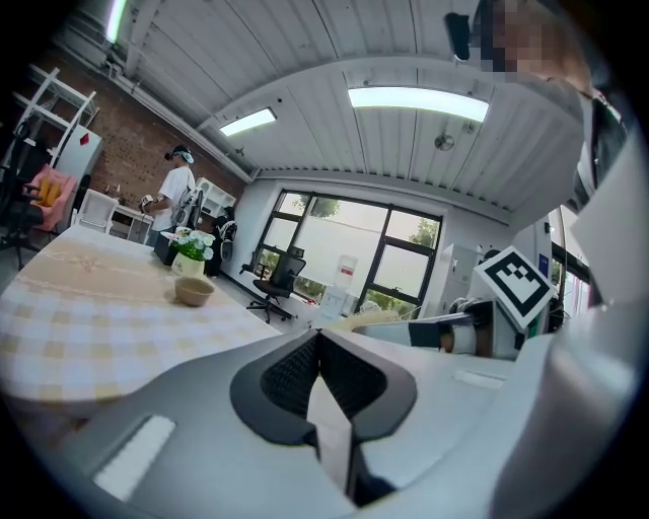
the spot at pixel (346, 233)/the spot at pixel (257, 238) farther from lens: The spot at pixel (257, 238).
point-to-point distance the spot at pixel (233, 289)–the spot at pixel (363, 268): 2.58 m.
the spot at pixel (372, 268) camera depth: 2.55 m.
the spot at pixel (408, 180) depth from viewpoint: 2.22 m.
